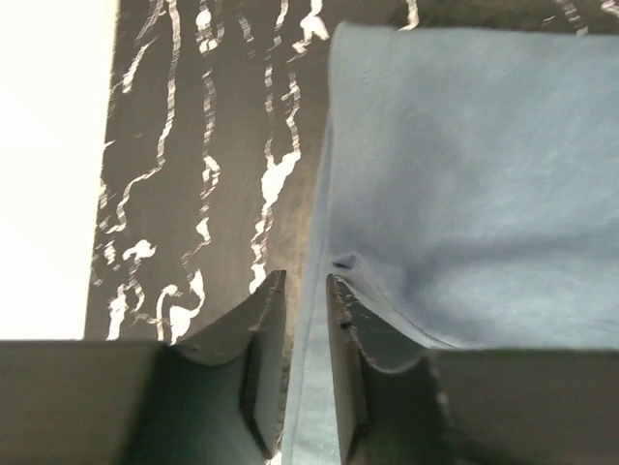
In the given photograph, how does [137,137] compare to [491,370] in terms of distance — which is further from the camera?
[137,137]

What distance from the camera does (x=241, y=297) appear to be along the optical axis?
21.0 cm

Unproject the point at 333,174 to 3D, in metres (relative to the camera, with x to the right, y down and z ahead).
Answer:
(0.010, -0.028, 0.172)

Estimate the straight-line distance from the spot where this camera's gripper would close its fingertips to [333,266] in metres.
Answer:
0.037

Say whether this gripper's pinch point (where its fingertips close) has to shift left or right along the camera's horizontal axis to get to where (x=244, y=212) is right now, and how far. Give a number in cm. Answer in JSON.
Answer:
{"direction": "left", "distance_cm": 3.3}

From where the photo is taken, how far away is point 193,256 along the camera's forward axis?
0.215m

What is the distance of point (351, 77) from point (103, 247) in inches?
7.21

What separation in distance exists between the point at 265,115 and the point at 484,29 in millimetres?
100

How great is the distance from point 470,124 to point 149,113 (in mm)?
164

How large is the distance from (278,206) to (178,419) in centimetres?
14.5

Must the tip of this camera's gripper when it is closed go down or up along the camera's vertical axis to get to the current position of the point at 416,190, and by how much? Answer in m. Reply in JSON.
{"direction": "up", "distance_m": 0.039}

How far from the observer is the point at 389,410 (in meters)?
0.063

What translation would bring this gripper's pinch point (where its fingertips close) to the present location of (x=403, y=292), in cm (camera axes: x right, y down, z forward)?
(4.4, 0.6, 2.3)

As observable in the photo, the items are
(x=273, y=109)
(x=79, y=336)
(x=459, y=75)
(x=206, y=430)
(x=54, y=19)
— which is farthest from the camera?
(x=79, y=336)

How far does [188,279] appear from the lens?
0.720 ft

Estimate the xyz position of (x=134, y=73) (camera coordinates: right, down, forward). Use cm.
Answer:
(-9.6, -8.8, 20.3)

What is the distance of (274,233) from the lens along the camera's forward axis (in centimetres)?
19.5

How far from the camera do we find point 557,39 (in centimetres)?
14.0

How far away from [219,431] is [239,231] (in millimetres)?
142

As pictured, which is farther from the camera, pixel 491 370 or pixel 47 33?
pixel 47 33

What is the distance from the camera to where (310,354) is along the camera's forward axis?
0.661ft

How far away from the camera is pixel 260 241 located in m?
0.198

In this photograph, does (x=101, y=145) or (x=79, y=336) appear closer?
(x=101, y=145)

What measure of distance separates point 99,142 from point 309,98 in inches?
5.22

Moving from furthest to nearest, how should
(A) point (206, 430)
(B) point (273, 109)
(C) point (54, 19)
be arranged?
(C) point (54, 19)
(B) point (273, 109)
(A) point (206, 430)

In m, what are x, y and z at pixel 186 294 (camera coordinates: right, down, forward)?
(-0.074, 0.035, 0.222)

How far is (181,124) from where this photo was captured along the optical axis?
200 millimetres
